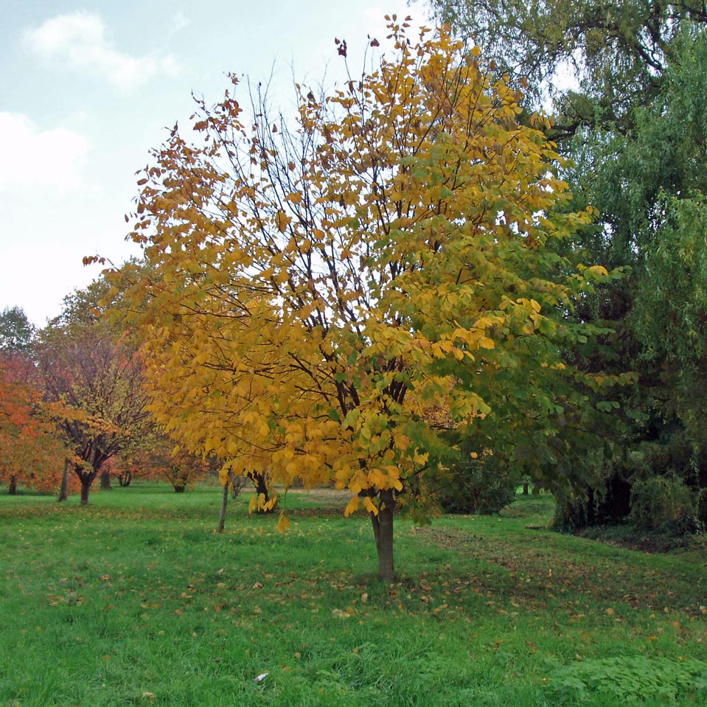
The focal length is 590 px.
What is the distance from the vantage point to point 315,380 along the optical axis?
596 cm

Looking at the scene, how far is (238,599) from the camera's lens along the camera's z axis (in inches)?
259

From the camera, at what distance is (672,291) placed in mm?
6414

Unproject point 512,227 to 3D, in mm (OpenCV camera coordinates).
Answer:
(1812, -1441, 6746)

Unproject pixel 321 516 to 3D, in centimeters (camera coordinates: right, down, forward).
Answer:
(-99, 497, 1800)

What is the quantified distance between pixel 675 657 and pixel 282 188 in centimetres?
587

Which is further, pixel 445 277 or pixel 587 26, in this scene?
pixel 587 26

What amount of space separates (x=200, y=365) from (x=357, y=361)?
1.47 m

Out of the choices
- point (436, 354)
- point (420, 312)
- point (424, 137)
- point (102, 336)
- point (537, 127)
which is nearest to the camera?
point (436, 354)

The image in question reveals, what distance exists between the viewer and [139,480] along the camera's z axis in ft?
167

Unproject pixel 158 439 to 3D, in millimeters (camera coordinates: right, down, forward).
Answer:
(-7283, 3215, 22000)

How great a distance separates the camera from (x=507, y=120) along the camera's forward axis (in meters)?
5.75

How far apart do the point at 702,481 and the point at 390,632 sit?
1222cm

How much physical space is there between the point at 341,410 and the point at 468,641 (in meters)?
2.53

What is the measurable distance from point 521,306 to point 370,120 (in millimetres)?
2780

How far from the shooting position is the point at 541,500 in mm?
28359

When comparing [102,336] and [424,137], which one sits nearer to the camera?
[424,137]

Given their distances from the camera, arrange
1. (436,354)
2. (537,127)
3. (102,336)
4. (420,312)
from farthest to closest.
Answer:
1. (102,336)
2. (537,127)
3. (420,312)
4. (436,354)

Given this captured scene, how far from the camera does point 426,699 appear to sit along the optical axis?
3.75m

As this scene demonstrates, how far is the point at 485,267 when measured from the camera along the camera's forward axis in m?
5.24

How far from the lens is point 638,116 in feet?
25.5

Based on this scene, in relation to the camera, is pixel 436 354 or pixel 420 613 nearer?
pixel 436 354

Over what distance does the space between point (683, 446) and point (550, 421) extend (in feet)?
30.1
